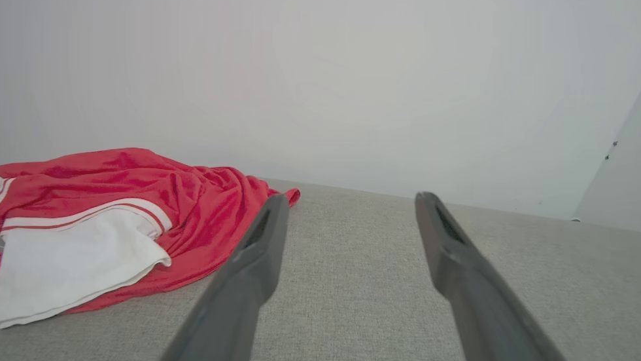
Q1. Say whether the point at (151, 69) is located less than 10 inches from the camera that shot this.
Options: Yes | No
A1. No

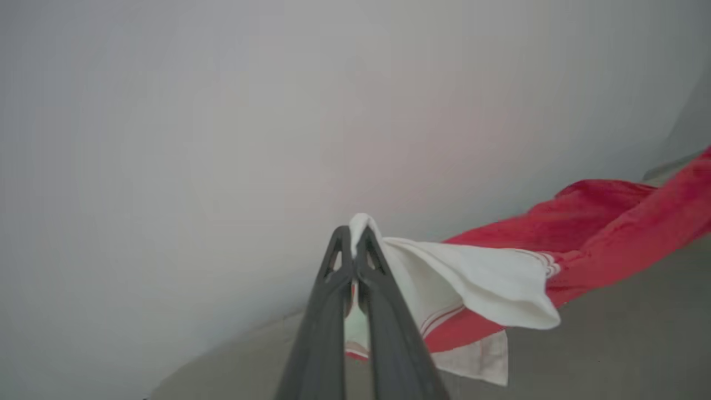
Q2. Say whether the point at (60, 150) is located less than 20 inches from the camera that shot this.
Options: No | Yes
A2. Yes

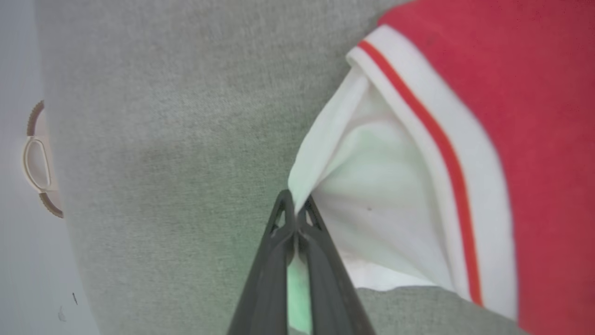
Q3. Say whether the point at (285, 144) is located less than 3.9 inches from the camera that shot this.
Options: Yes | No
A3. No

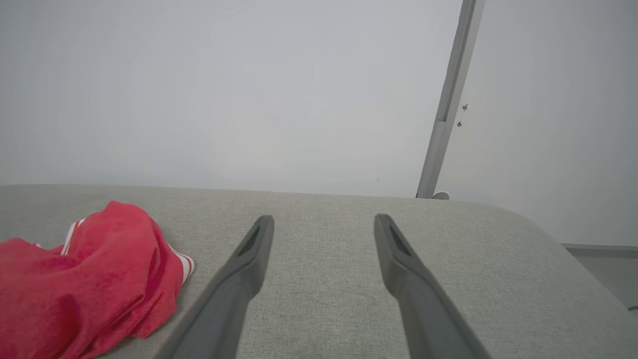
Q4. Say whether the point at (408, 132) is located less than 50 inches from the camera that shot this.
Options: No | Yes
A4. Yes

